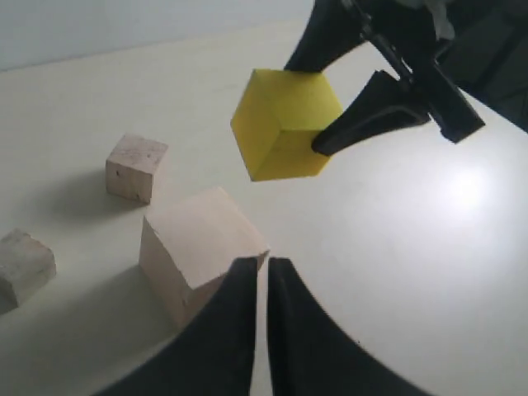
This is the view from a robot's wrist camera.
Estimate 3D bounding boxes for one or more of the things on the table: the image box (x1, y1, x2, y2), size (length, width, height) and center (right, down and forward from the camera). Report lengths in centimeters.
- wooden block: [106, 134, 168, 204], [4.9, 4.7, 5.0], [-13.8, -2.9, 44.1] cm

